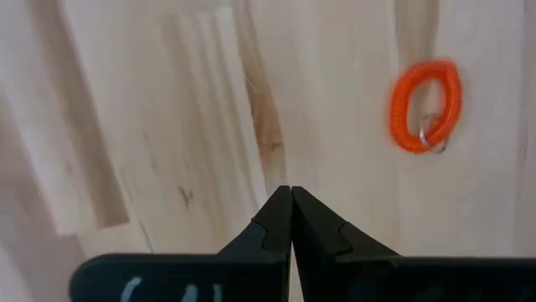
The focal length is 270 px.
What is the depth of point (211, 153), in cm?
15.9
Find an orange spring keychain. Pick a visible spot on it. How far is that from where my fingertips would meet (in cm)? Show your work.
Where the fingertips would meet: at (295, 201), depth ≈ 11.0 cm
Orange spring keychain: at (440, 70), depth ≈ 15.7 cm
Forward = object depth - fingertip depth = 15.7 - 11.0 = 4.7 cm
Right of the fingertips ≈ 8.9 cm
Down from the fingertips ≈ -6.8 cm
Total distance = √(forward² + right² + down²) = √(4.7² + 8.9² + (-6.8)²) = 12.1 cm
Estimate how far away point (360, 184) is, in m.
0.171
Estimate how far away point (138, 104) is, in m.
0.151
